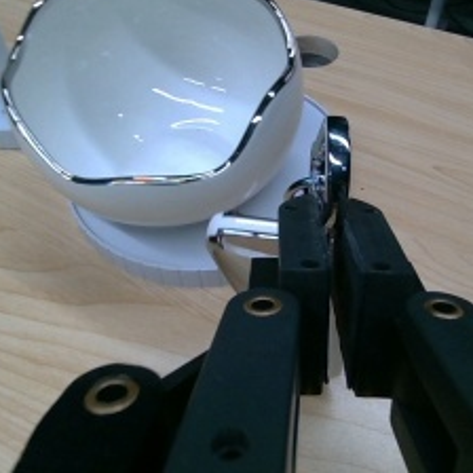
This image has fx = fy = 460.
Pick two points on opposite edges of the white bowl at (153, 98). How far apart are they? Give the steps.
True size ~ 12.7 cm
Opposite edges: (5, 96), (303, 96)
Apparent size = 303 - 5 = 298 px
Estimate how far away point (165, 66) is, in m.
0.261
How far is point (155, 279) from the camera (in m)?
0.234
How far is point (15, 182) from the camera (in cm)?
28.0
